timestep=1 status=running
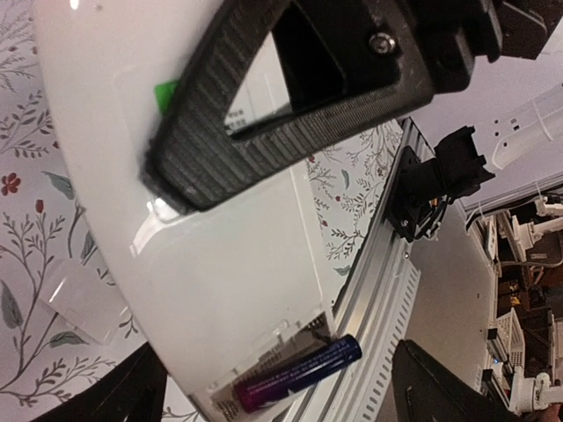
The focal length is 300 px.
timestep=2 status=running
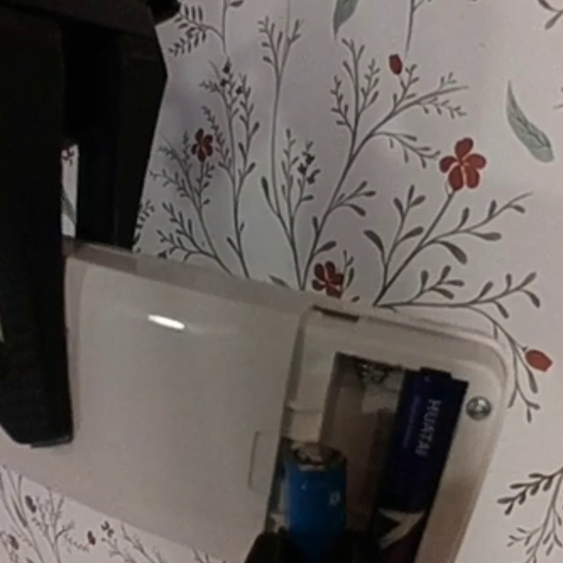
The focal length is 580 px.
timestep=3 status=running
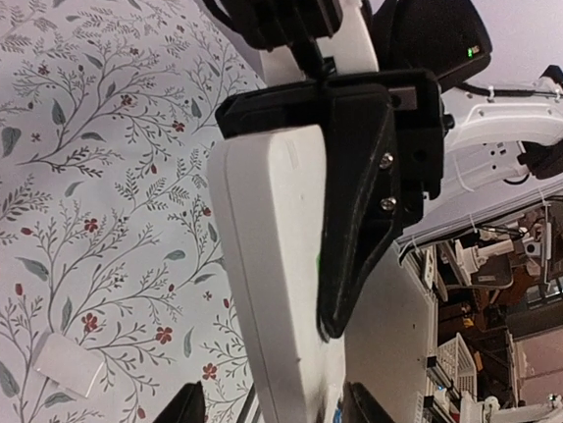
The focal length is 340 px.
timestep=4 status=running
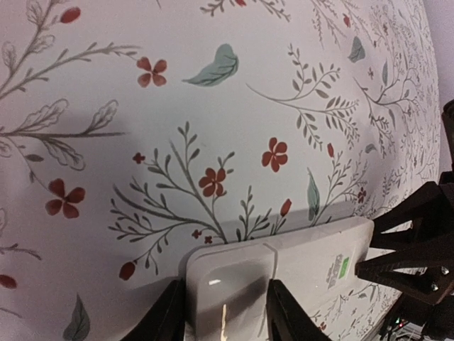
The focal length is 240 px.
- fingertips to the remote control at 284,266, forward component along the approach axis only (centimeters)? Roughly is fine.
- 1 cm
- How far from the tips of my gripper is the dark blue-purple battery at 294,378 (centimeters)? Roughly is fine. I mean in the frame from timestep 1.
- 1 cm
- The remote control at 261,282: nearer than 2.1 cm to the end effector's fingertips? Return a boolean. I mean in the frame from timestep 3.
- False
